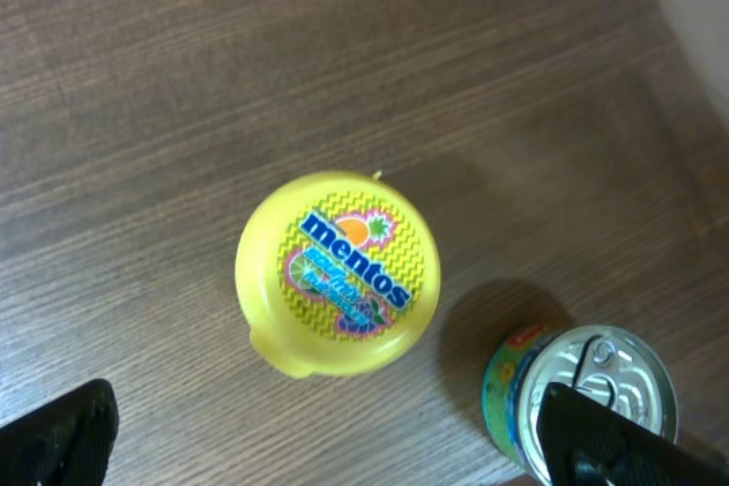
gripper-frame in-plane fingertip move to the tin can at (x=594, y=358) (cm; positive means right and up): [11.5, -5.3]
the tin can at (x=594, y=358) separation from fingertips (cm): 14.9
